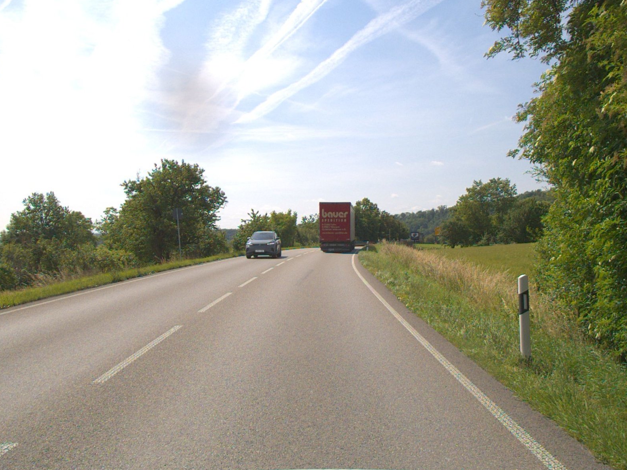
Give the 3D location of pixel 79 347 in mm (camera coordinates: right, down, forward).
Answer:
(-3122, 1427, 8518)

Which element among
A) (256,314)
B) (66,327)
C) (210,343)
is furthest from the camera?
(256,314)

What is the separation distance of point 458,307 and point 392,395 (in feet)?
20.0

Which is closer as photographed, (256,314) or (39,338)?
(39,338)

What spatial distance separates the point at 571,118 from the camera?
941 cm

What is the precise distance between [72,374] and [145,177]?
41.9 m

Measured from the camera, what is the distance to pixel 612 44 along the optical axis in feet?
21.5

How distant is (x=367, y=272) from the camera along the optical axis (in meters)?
25.0

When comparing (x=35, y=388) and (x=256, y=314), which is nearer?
(x=35, y=388)

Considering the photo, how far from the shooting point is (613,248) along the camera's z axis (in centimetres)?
830

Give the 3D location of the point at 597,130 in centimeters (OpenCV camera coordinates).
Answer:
(386, -136, 875)

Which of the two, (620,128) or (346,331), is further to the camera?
(346,331)

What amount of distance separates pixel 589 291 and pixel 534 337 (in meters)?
2.45

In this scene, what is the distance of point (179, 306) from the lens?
1313cm

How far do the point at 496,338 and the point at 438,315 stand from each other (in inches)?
102

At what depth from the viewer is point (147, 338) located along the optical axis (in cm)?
910

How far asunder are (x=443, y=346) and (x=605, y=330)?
7.71 feet

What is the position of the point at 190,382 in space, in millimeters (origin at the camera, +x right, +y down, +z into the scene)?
(-1253, 1430, 6525)

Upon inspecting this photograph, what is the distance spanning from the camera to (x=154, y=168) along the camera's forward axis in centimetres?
4852

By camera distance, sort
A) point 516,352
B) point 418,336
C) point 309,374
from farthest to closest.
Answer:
point 418,336, point 516,352, point 309,374

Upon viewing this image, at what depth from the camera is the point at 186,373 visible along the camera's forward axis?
22.7 feet

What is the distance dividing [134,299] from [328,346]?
7.54 metres

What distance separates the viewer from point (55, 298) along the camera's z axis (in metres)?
15.0
